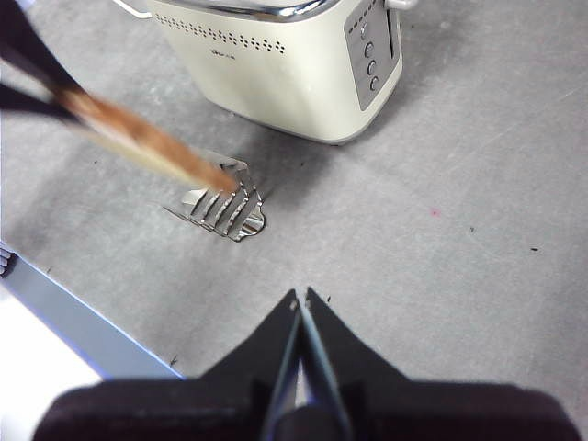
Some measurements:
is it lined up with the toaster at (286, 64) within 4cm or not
no

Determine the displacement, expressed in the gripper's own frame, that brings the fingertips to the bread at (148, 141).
Go 9.6cm to the left, 2.3cm up and 15.6cm forward.

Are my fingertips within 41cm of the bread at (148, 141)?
yes

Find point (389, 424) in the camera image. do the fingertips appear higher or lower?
In the camera image, the fingertips appear higher than point (389, 424).

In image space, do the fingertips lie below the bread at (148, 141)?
Yes.

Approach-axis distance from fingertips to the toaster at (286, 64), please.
Looks like 28.8cm.

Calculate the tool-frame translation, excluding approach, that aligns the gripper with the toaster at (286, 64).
It's 1.4cm to the left and 6.7cm up.

